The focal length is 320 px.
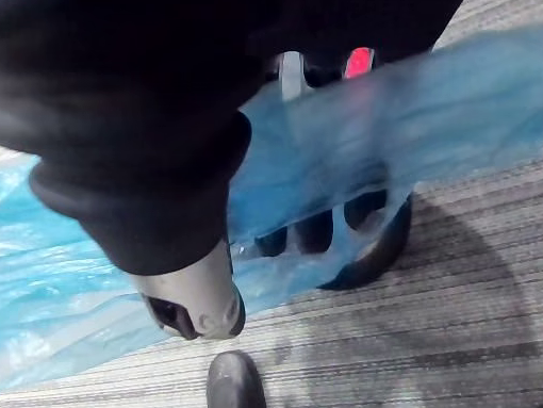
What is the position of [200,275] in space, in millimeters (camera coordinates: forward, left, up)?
(82, 18, -18)

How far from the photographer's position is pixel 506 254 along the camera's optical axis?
31.8cm

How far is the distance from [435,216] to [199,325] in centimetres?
33.2

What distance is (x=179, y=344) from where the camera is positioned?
1.400ft

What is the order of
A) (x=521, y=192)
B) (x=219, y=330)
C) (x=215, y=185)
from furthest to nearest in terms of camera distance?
1. (x=521, y=192)
2. (x=219, y=330)
3. (x=215, y=185)

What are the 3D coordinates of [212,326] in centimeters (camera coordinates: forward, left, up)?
(9.6, 1.8, -3.7)

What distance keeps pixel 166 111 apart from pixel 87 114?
1.2cm

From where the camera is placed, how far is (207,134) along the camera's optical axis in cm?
6.4

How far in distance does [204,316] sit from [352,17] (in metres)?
0.085

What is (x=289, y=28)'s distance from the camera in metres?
0.071

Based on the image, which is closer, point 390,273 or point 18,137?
point 18,137

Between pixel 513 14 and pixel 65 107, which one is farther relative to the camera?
pixel 513 14

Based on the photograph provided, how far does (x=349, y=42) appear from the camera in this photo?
8.0 cm

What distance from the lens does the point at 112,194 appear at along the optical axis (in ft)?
0.206

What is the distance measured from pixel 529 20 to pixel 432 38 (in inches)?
17.53

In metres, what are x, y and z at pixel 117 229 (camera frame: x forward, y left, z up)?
(0.067, 0.032, -0.005)

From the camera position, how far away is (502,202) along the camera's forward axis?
0.335m

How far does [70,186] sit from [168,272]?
0.092 ft

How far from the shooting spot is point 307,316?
373 mm

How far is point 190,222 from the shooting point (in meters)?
0.070

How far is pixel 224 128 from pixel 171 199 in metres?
0.018

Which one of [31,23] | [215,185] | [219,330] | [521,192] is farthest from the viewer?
[521,192]

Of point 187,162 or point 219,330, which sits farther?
point 219,330
